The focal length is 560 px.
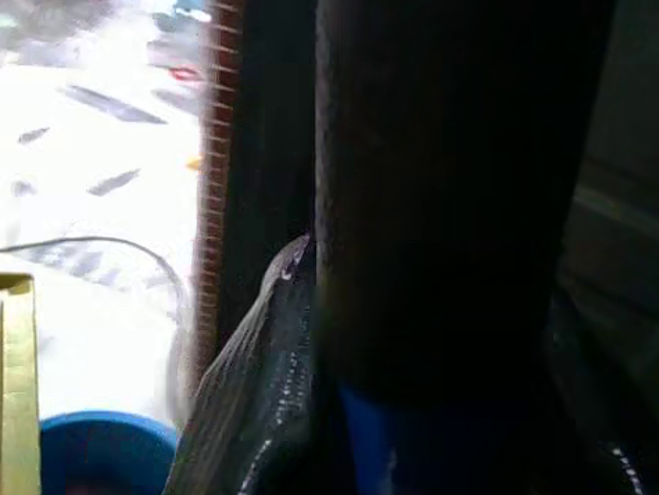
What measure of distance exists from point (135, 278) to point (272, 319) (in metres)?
1.09

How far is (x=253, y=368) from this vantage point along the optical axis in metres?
0.06

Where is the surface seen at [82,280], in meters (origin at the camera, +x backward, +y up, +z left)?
(-1.068, -0.060, 0.455)

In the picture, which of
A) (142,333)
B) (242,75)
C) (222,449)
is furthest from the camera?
(142,333)

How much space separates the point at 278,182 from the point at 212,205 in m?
0.08

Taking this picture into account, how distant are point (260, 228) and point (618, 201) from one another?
36.3 cm

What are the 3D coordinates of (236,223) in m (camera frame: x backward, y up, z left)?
(-0.625, 0.027, 0.101)

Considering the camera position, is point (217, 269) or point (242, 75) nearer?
point (242, 75)

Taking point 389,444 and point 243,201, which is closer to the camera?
point 389,444

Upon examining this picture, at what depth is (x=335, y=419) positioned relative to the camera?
0.204 feet

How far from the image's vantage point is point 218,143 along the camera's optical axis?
549mm

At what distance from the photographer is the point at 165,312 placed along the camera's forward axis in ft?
3.43

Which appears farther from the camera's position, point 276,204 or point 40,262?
point 40,262

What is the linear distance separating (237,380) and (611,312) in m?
0.52

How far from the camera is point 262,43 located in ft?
1.56

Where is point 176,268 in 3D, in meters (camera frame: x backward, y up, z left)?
(-1.132, -0.040, 0.300)

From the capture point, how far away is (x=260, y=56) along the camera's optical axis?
1.587 feet

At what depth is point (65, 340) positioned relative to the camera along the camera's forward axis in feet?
3.17

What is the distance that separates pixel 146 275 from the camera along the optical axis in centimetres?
110.3

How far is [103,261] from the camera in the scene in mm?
1112

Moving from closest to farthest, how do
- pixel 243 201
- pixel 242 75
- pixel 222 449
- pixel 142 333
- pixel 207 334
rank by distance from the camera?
pixel 222 449 < pixel 242 75 < pixel 243 201 < pixel 207 334 < pixel 142 333

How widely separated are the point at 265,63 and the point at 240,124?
0.07 m

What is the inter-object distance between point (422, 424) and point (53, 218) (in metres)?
1.25
